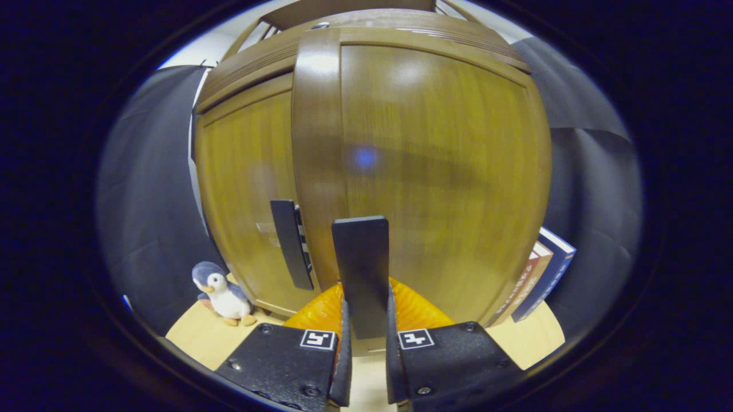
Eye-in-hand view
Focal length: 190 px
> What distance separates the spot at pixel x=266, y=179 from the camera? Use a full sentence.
Measured from the camera, the spot at pixel x=266, y=179 is 21.6 cm away.
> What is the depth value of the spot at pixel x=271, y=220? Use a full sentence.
Looking through the camera, the spot at pixel x=271, y=220 is about 23.7 cm away.
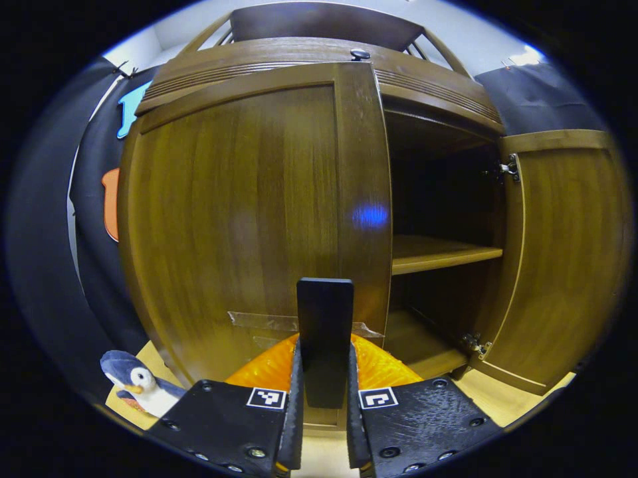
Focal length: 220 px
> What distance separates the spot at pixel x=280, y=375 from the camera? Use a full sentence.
Measured from the camera, the spot at pixel x=280, y=375 is 8.4 cm away.
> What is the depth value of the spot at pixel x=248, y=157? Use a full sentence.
Looking through the camera, the spot at pixel x=248, y=157 is about 13.7 cm away.
